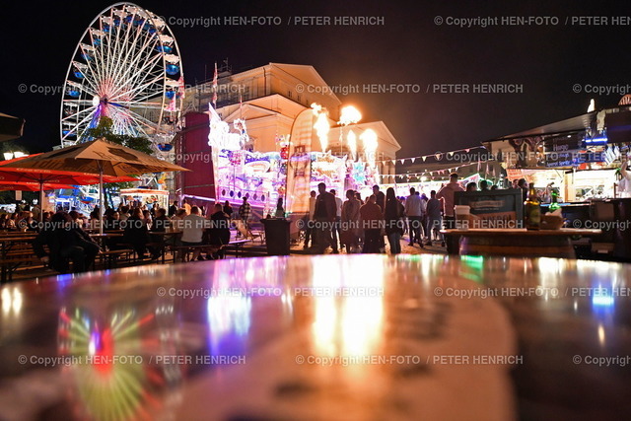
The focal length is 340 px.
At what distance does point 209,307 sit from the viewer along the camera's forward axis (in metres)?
0.73

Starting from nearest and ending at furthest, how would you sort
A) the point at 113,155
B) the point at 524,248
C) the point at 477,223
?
the point at 524,248, the point at 477,223, the point at 113,155

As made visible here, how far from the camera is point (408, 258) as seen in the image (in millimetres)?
1541

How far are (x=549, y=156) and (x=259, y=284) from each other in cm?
1316

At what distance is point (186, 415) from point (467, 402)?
277mm

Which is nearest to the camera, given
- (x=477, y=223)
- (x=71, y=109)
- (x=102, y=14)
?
(x=477, y=223)

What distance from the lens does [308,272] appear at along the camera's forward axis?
123 centimetres

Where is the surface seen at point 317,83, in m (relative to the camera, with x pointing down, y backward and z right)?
(-11.88, -31.33, 0.23)

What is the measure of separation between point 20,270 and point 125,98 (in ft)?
49.3

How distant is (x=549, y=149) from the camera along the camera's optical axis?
11.5 metres

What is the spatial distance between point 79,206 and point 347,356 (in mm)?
32476

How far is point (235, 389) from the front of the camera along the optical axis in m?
0.37

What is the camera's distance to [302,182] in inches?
380

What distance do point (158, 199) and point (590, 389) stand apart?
23.9m

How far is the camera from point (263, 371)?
1.37 ft

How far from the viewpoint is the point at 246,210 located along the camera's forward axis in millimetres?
10781

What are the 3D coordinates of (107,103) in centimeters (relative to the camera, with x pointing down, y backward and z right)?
(-596, -1859, -1151)

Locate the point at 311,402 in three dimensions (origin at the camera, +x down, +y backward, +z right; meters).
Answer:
(0.19, -0.33, 0.00)

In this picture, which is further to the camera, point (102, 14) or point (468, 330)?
point (102, 14)

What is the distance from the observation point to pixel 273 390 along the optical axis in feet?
1.18

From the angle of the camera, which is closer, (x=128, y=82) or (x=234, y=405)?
(x=234, y=405)

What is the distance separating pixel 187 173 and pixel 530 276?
1474 cm

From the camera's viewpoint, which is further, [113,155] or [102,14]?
[102,14]
